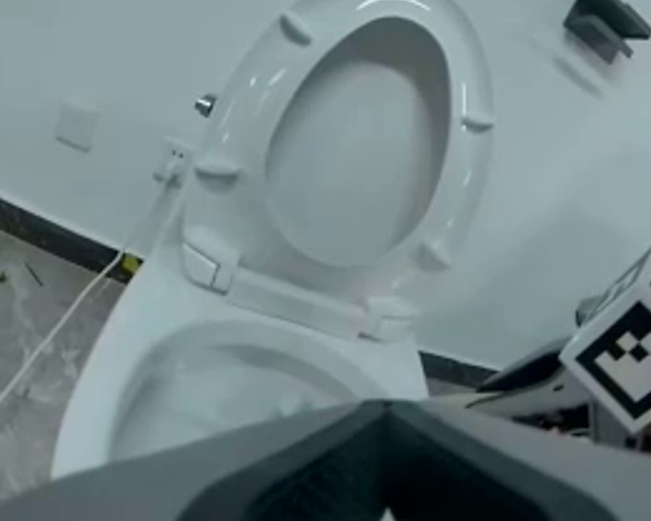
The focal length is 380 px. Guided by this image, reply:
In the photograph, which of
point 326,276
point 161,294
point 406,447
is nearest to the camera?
point 406,447

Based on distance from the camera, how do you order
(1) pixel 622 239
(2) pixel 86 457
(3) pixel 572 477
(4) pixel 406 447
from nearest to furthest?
(3) pixel 572 477, (4) pixel 406 447, (2) pixel 86 457, (1) pixel 622 239

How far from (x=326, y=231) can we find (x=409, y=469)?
0.432m

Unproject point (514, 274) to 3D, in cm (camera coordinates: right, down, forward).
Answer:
(51.4, 4.6, 95.2)

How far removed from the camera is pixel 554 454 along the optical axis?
2.91 inches

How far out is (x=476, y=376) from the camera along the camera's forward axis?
1117 millimetres

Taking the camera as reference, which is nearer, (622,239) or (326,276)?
(326,276)

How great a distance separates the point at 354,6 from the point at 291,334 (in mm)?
409

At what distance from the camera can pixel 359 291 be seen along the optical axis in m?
0.495

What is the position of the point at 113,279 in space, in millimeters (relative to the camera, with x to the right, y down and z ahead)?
(-544, 56, 940)

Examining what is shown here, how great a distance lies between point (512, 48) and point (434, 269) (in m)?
0.570

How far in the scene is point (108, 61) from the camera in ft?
2.285

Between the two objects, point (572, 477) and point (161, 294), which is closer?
point (572, 477)

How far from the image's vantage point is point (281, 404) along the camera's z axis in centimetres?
53.8

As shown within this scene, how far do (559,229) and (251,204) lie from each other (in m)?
0.843

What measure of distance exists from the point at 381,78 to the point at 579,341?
1.339 feet

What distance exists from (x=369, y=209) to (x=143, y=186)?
577 millimetres

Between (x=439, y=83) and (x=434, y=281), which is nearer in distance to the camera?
(x=439, y=83)

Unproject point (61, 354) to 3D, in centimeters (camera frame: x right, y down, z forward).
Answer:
(-54.3, 19.9, 71.7)

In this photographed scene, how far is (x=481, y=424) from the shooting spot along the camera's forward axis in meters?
0.095

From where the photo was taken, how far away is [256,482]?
72 millimetres

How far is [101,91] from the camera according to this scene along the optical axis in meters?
0.726

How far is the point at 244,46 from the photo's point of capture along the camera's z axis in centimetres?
68.8
